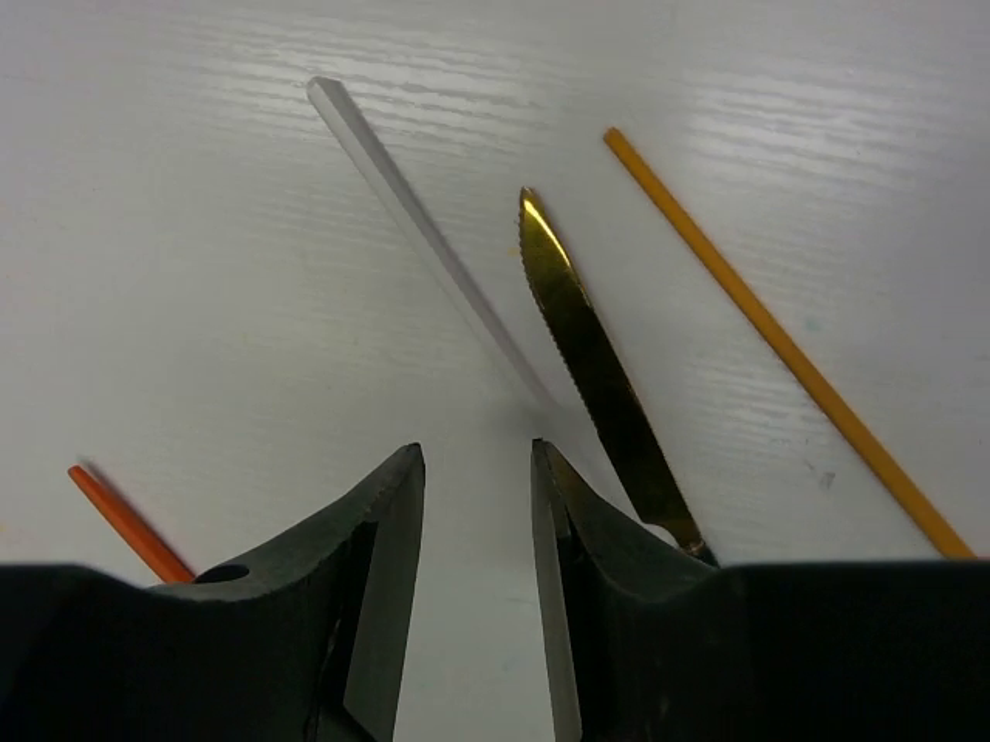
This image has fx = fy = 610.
Prompt: fingertips to the chopstick at (x=826, y=398), forward component along the gripper's axis only?
[A] 2 cm [B] 3 cm
Response: [A] 2 cm

Prompt: How far across, left or right, is the chopstick at (x=826, y=398) from the jaws?
[A] 9 cm to the right [B] 9 cm to the left
Response: [A] 9 cm to the right

